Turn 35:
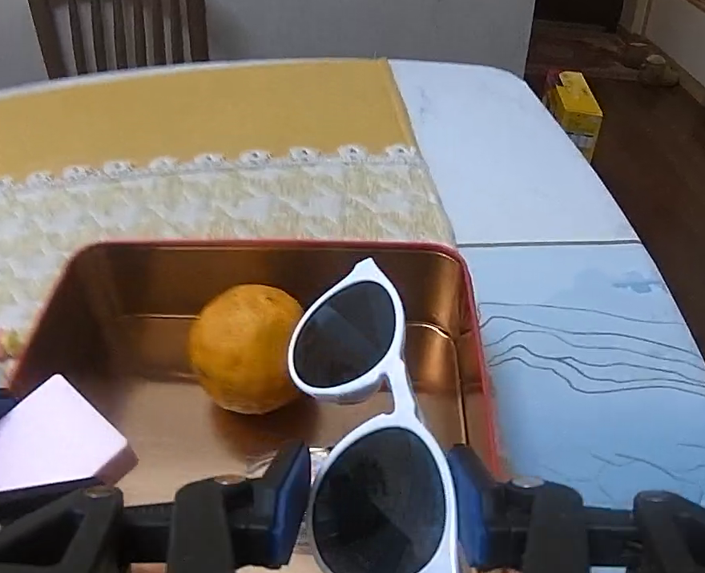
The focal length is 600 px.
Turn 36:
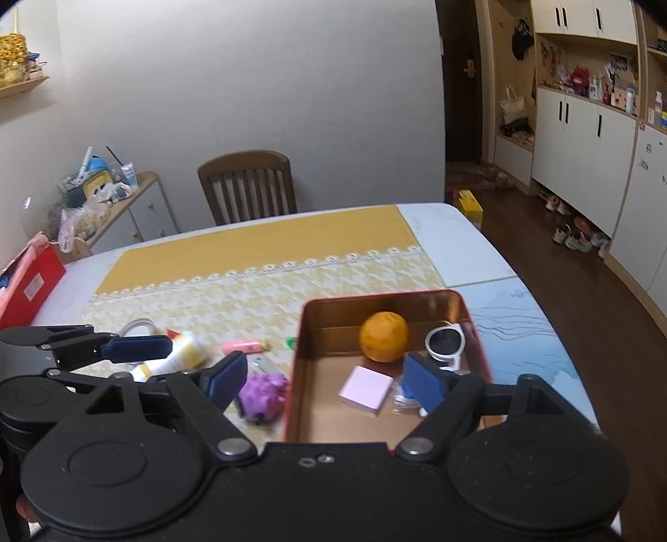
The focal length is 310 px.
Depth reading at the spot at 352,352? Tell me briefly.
The spot at 352,352 sits 35.7 centimeters from the camera.
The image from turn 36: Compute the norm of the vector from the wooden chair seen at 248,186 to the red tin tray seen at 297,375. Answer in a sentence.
The direct distance between the wooden chair seen at 248,186 and the red tin tray seen at 297,375 works out to 110.7 centimeters.
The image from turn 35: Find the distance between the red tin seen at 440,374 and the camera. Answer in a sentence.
The z-distance from the camera to the red tin seen at 440,374 is 27.8 centimeters.
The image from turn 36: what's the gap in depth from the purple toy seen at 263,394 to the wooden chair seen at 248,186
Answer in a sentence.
With the purple toy seen at 263,394 set to zero depth, the wooden chair seen at 248,186 sits at 94.6 centimeters.
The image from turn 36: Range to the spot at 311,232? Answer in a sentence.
The z-distance from the camera to the spot at 311,232 is 59.2 centimeters.
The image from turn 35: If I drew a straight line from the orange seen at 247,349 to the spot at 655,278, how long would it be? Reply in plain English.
Straight-line distance, the orange seen at 247,349 to the spot at 655,278: 25.8 centimeters.
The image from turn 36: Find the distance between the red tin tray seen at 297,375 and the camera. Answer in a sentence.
Measured from the camera, the red tin tray seen at 297,375 is 29.4 centimeters away.
